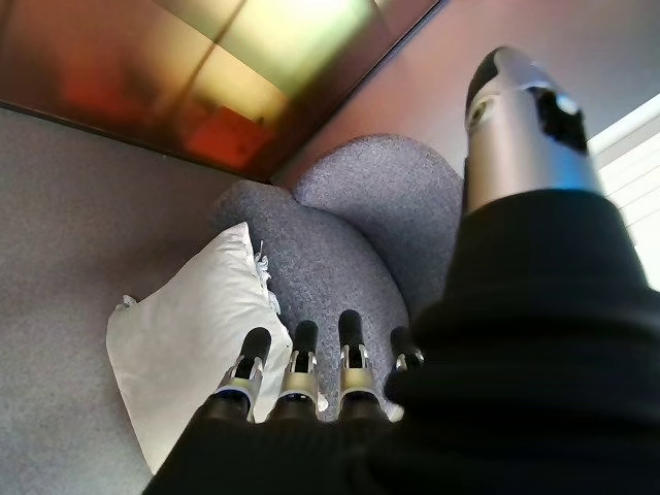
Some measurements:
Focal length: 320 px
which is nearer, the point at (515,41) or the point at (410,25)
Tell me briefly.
The point at (515,41), by the look of it.
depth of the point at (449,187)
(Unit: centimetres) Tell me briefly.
112.0 centimeters, roughly.
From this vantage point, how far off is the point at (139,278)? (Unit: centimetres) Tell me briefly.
Depth: 85.7 centimeters.
